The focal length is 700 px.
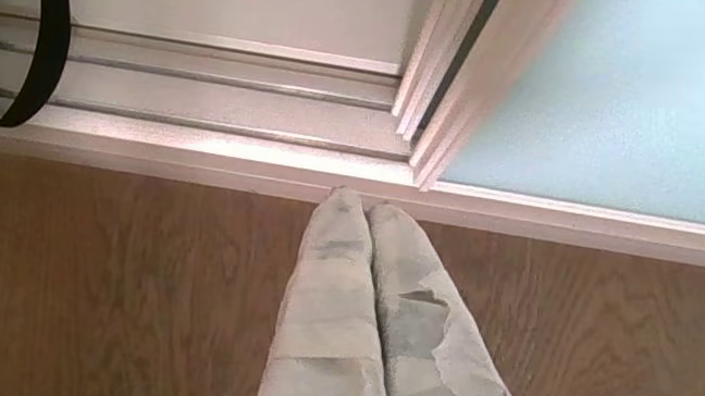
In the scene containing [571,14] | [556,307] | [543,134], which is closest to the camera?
[571,14]

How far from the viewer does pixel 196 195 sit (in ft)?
2.12

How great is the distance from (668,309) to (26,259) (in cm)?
61.5

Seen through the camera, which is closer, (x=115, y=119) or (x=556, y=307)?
(x=115, y=119)

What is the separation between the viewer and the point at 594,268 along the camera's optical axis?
2.268ft

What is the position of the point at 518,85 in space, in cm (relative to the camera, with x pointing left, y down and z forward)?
(-8.8, -6.0, 38.8)

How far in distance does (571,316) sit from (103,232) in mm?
453

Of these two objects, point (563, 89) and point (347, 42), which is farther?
point (347, 42)

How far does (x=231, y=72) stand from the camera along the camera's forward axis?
1.981ft

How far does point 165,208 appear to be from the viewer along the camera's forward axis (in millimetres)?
640

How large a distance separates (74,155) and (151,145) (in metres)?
0.09

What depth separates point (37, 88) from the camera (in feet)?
1.84

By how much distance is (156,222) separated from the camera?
63.6 centimetres

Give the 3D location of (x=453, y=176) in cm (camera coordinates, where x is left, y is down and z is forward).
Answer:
(-7.9, -1.6, 56.7)

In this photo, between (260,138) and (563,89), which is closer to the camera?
(563,89)

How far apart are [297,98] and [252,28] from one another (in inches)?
2.83

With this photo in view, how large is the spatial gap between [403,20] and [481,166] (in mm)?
169

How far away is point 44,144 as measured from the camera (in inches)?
23.89

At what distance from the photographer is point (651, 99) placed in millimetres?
384

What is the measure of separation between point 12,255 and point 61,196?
0.07 m

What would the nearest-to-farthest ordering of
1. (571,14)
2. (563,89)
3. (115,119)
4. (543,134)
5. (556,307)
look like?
1. (571,14)
2. (563,89)
3. (543,134)
4. (115,119)
5. (556,307)

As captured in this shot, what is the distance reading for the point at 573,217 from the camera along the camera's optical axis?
622 mm

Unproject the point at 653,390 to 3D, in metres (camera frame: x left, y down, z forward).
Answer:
(-0.285, 0.184, 0.667)
